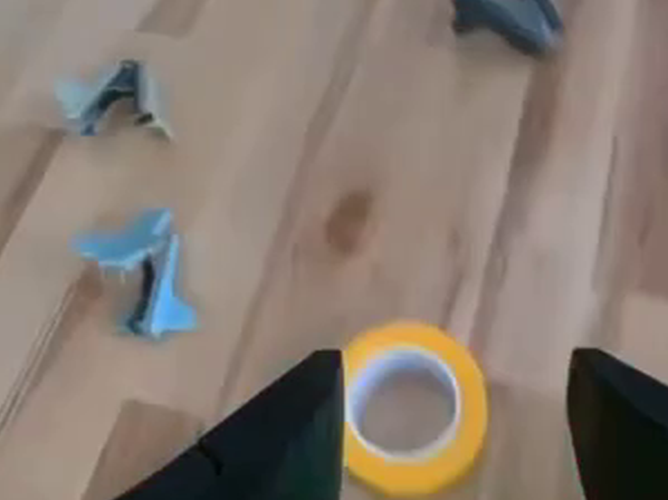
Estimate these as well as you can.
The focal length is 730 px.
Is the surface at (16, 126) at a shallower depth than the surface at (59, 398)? No
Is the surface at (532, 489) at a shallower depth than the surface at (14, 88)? Yes
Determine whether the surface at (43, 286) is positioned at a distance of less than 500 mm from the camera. Yes
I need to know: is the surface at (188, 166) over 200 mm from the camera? Yes
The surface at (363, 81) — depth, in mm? 368 mm
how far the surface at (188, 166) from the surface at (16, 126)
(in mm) 101 mm
